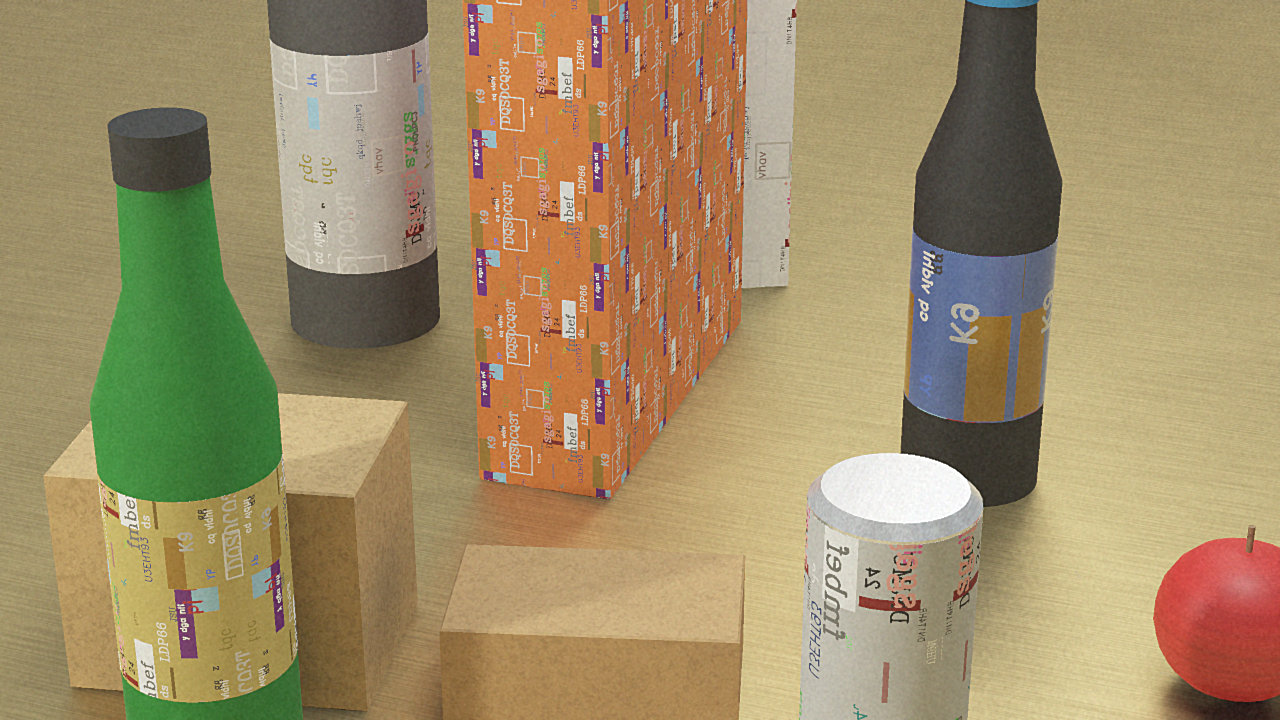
Query: Need depth of the box located at (593, 635) from the camera. No need to be exact.
Result: 0.75 metres
Query: how far the box located at (593, 635) from the bottle located at (189, 452)
No need to be exact.
Result: 0.16 metres
Query: Can you tell how far the bottle located at (189, 452) is from the camera? No need to be exact.
Result: 0.68 metres
